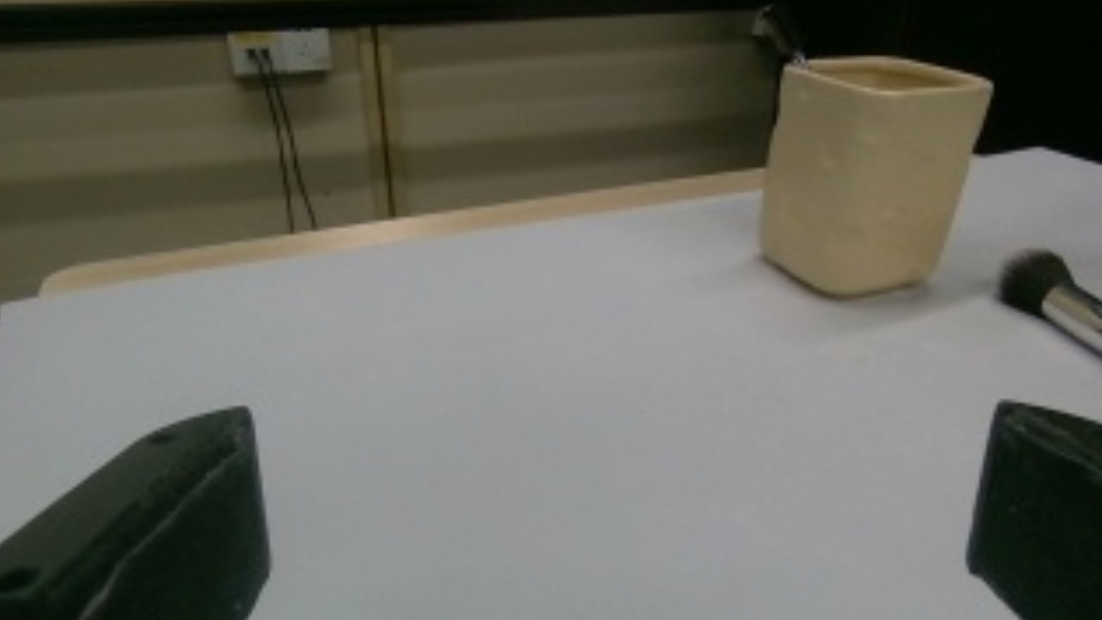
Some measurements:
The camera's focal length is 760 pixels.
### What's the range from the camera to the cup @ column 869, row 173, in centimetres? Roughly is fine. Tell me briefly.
Along the camera's viewing axis, the cup @ column 869, row 173 is 37 cm out.

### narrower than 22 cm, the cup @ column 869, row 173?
Yes.

